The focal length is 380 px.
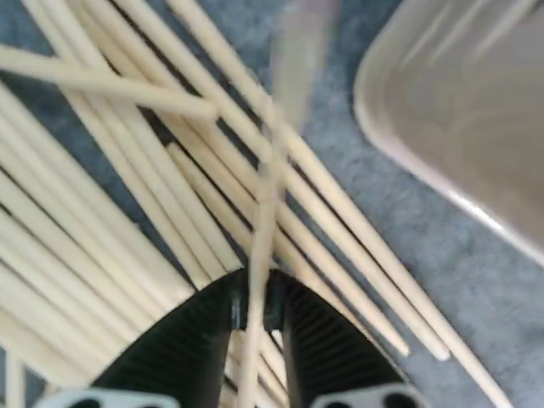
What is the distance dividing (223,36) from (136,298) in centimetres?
8.1

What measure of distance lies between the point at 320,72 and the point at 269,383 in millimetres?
101

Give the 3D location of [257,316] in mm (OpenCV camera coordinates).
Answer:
(-8, 35, 118)

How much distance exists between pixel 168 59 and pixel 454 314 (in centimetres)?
11.8

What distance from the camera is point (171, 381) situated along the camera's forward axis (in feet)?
0.257

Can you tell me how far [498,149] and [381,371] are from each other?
71mm

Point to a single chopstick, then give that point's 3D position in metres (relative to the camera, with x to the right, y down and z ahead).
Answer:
(264, 212), at (-0.005, 0.003, 0.114)

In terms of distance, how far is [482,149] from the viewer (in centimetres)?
10.9

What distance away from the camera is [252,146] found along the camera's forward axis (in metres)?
0.107

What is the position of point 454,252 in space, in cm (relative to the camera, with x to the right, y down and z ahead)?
(5.4, 1.5, 12.0)

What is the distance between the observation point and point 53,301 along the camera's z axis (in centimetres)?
11.7

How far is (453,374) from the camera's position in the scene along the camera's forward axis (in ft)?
0.448

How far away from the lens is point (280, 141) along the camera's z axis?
10.7 centimetres

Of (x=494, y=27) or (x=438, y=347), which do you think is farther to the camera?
(x=438, y=347)

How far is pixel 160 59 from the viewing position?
0.330 ft

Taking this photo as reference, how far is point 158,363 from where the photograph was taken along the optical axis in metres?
0.082
